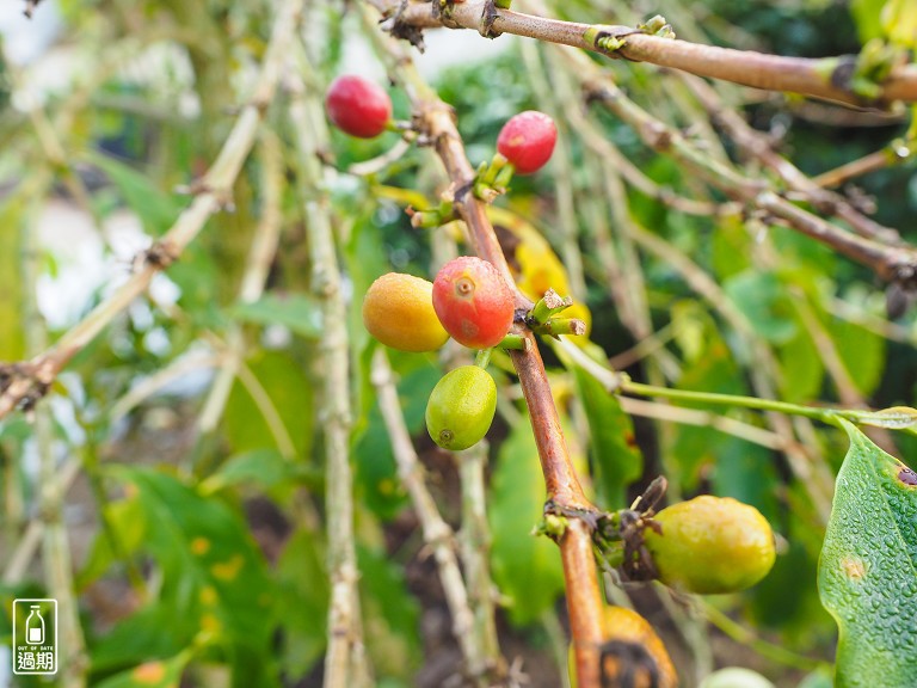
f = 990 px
Give me the depth of the green leaf at pixel 516,536.
Answer: roughly 10.8 inches
The red coffee cherry at pixel 473,302: how wide?
Answer: roughly 0.5 inches
Figure out whether the red coffee cherry at pixel 473,302 or the thin twig at pixel 429,517 is nearer the camera.
Answer: the red coffee cherry
Give an estimate of the distance between the thin twig at pixel 429,517 and the green coffee cherry at pixel 712,545.
Answer: roughly 4.1 inches
Range to the green coffee cherry at pixel 712,545?
Answer: roughly 4.9 inches
